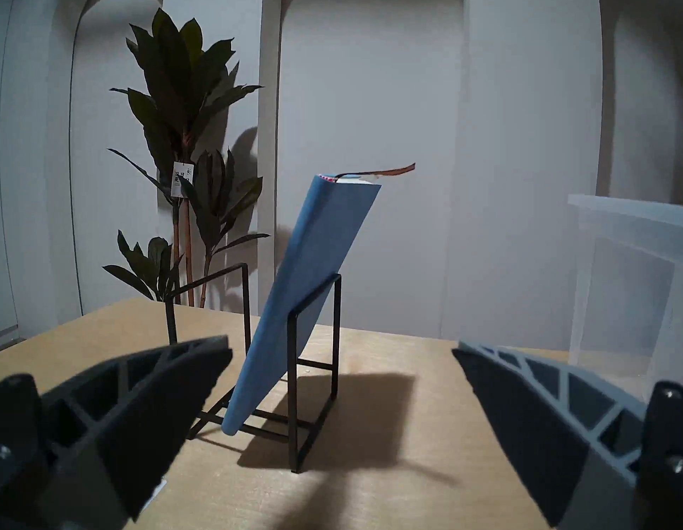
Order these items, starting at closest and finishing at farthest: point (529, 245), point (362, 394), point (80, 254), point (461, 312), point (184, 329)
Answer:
1. point (362, 394)
2. point (184, 329)
3. point (529, 245)
4. point (461, 312)
5. point (80, 254)

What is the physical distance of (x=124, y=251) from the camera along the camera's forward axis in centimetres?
125.4

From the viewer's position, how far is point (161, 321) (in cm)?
55.1

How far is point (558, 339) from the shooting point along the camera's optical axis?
129.0 cm

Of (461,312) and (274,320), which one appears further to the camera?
(461,312)

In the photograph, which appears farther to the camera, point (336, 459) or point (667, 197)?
point (667, 197)

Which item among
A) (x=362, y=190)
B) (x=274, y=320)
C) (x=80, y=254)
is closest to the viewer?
(x=274, y=320)

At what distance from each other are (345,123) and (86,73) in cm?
152.7

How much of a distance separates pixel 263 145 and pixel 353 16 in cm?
68.3

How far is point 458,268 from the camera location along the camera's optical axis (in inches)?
51.95

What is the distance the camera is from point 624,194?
127.7cm

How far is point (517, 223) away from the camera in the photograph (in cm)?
122.8

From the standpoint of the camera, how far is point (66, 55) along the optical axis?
161.8 cm

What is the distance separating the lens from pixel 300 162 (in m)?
1.52

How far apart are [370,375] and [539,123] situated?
3.836 ft

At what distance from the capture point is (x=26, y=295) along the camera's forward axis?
186.5 centimetres

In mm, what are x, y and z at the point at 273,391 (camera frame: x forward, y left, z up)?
(384, 76, -142)

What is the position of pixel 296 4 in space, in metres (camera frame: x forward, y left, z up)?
(1.366, 0.199, 1.149)

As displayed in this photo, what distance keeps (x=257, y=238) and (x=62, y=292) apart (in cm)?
142.8

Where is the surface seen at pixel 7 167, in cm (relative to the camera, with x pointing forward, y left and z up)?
(174.3, 207.6, 58.3)

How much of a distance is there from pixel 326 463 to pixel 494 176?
1.19m

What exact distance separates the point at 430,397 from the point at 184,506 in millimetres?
261

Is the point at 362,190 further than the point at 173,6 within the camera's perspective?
No
